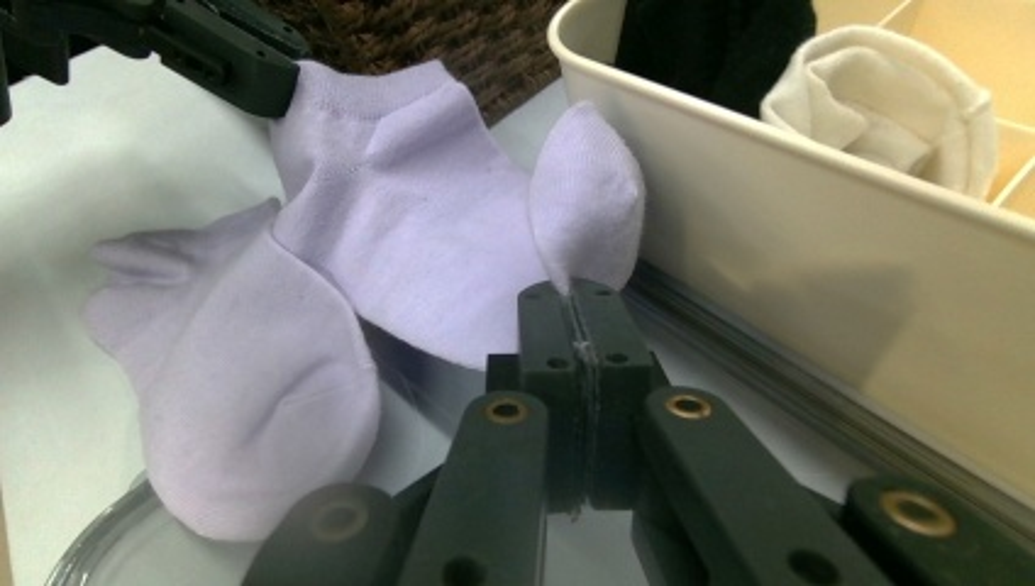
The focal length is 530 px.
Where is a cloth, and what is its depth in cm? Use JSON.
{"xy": [872, 94], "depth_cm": 13.5}
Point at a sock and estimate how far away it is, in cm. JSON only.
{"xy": [225, 323], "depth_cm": 18.0}
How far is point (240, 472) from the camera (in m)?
0.149
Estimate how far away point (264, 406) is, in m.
0.164
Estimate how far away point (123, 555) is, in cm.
15.5
